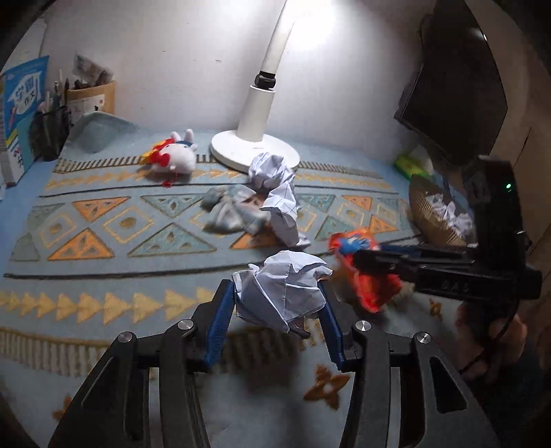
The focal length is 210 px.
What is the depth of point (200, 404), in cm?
9.9
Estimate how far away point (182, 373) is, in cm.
4.9
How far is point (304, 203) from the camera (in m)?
0.291
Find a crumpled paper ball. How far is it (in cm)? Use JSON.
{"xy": [281, 292], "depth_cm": 10.3}
